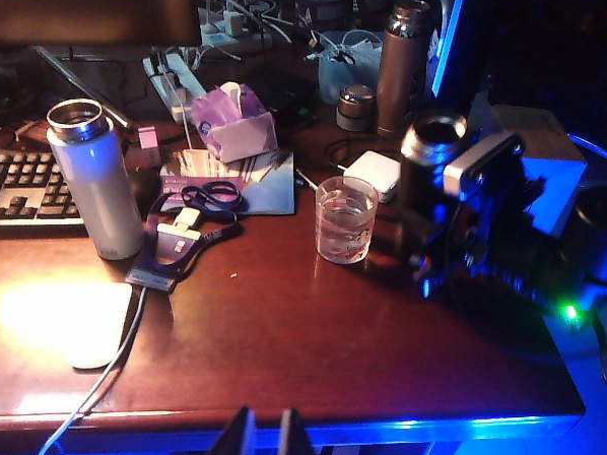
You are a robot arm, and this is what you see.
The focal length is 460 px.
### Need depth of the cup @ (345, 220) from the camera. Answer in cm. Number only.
56.1

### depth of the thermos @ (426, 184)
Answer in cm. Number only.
42.2

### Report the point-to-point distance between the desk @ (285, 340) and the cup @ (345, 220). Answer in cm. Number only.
15.9

